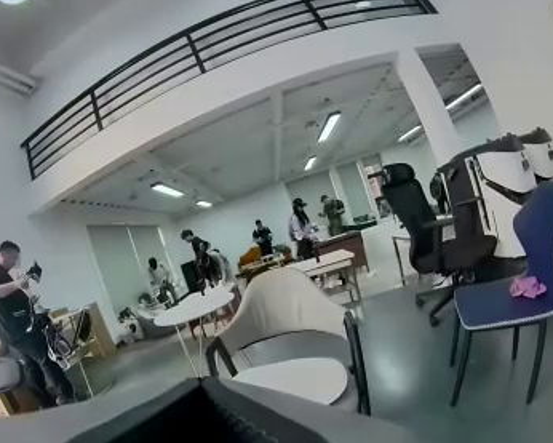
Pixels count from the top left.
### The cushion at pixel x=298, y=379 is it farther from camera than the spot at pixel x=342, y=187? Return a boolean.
false

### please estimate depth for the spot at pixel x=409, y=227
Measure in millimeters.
I'd estimate 1707 millimeters.

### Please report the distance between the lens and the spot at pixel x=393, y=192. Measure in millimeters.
1802 millimeters or so.

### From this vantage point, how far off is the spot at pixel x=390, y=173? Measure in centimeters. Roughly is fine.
About 183 centimeters from the camera.

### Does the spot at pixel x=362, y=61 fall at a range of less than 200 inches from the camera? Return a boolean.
true

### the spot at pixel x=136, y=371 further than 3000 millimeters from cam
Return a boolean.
false

